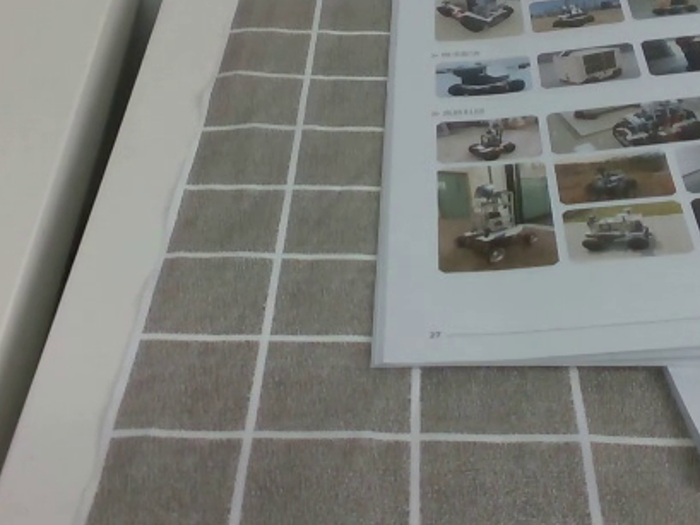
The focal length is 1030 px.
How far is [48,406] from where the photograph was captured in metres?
0.341

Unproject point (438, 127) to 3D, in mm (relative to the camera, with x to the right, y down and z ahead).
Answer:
(38, -58, 443)

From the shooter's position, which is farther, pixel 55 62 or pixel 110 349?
pixel 55 62

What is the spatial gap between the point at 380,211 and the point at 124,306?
0.104 metres

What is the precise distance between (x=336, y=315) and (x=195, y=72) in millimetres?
185

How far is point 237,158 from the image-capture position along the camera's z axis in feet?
1.442

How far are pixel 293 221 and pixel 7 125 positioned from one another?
150 millimetres

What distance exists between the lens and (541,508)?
297mm

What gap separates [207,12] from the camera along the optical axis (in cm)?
53.9

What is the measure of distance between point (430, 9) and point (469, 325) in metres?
0.230

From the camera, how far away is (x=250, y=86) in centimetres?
48.4

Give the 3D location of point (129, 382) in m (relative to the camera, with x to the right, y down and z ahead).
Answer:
(-0.073, 0.040, 0.346)

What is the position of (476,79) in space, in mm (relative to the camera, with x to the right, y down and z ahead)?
(58, -84, 470)

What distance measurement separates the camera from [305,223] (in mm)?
404

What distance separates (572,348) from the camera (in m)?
0.337

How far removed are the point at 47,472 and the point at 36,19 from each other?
296mm

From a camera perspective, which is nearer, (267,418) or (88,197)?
(267,418)

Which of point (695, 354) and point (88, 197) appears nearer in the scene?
point (695, 354)

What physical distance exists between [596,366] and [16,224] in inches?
9.04

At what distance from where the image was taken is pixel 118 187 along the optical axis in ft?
1.410

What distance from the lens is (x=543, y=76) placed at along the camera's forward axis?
0.463m
